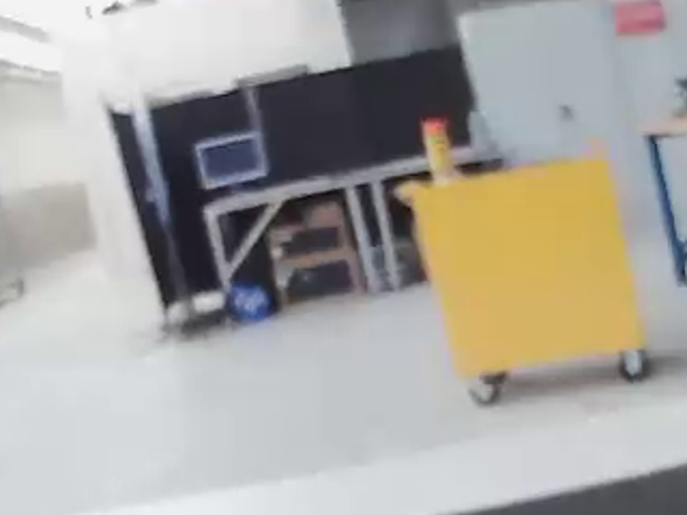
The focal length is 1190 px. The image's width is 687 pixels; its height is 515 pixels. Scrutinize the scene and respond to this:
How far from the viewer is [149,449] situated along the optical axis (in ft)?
14.158

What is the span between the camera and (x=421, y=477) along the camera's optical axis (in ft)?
3.458

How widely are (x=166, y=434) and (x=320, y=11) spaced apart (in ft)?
13.805

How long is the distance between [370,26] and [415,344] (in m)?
3.298

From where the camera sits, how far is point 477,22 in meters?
7.693

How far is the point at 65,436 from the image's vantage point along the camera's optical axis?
4.740 m

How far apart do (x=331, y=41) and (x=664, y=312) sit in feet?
12.339

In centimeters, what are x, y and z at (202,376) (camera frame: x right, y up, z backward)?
(-65.6, -55.4, -550.8)

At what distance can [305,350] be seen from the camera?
5.656m

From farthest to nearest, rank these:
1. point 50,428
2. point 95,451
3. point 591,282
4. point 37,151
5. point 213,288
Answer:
point 37,151
point 213,288
point 50,428
point 95,451
point 591,282

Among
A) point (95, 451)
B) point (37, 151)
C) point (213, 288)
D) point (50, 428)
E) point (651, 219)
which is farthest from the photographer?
point (37, 151)

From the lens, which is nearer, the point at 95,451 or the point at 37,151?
the point at 95,451

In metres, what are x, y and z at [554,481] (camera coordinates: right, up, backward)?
(0.175, -0.184, -0.956)

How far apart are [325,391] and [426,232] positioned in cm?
103.2

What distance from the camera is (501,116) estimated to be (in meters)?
7.661

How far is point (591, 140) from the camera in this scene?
295.09 inches

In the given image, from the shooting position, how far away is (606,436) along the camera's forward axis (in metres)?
1.050

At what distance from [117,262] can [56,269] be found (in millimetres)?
679

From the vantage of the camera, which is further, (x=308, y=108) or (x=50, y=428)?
(x=308, y=108)

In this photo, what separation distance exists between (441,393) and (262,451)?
72.4 cm

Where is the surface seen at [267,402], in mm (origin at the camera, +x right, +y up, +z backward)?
(-303, -575, -4701)

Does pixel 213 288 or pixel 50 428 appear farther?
pixel 213 288

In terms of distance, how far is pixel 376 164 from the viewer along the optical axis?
7734mm
